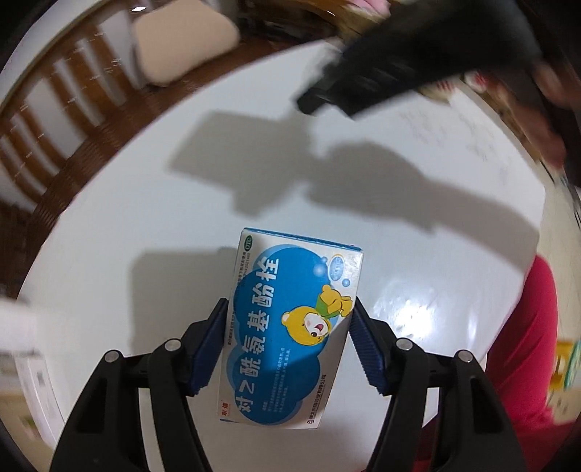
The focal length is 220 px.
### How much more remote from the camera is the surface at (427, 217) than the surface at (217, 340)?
10.0 centimetres

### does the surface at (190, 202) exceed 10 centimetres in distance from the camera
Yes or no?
yes

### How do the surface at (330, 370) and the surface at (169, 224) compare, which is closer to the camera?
the surface at (330, 370)

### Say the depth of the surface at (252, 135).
22.9 centimetres

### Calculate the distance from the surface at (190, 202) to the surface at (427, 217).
24.0 centimetres

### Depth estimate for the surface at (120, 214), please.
21.3 centimetres

